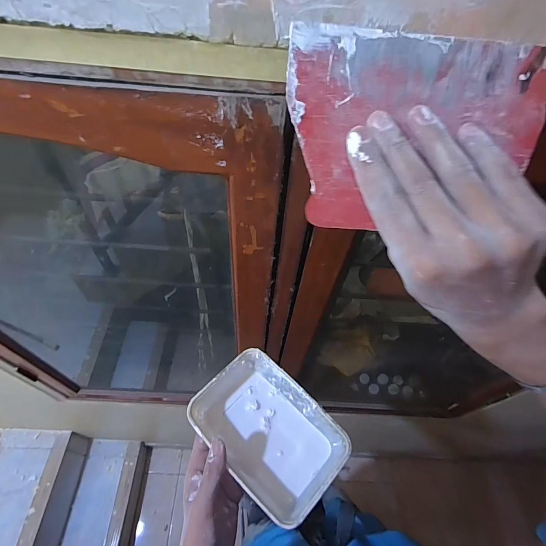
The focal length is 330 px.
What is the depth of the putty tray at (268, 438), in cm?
39.6
